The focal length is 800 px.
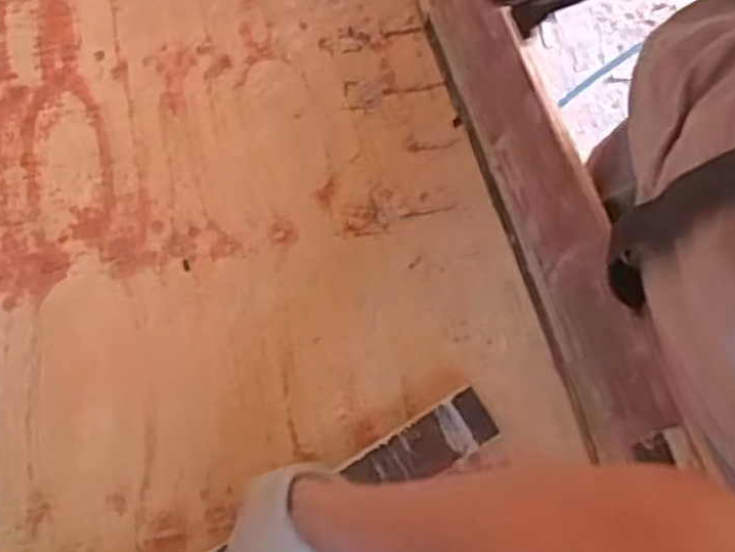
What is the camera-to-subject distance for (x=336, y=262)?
30.83 inches

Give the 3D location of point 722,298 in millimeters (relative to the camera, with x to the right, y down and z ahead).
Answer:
(184, 8, 474)

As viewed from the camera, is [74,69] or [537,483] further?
[74,69]

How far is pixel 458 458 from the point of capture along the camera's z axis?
720mm

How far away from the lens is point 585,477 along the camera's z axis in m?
0.401

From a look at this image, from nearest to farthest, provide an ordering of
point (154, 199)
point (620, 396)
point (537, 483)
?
point (537, 483) < point (620, 396) < point (154, 199)

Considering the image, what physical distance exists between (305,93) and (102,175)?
0.233 m

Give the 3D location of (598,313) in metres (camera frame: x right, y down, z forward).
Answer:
(0.177, 0.025, 0.693)

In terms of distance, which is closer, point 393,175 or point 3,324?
point 3,324

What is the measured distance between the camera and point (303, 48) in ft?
2.858

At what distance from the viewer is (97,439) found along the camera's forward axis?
2.285 ft

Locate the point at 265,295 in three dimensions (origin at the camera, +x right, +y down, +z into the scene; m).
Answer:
(-0.100, 0.016, 0.761)

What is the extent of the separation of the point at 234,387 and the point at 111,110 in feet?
1.066

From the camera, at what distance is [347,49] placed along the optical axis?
34.45 inches

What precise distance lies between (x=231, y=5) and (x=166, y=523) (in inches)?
21.64

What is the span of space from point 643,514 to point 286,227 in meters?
0.497

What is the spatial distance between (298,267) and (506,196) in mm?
215

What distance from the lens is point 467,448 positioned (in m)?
0.723

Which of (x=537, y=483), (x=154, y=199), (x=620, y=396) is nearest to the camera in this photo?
(x=537, y=483)

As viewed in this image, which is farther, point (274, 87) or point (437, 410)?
point (274, 87)

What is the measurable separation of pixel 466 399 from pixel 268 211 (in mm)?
254

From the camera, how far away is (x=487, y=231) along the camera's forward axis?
811 millimetres

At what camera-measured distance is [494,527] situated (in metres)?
0.410
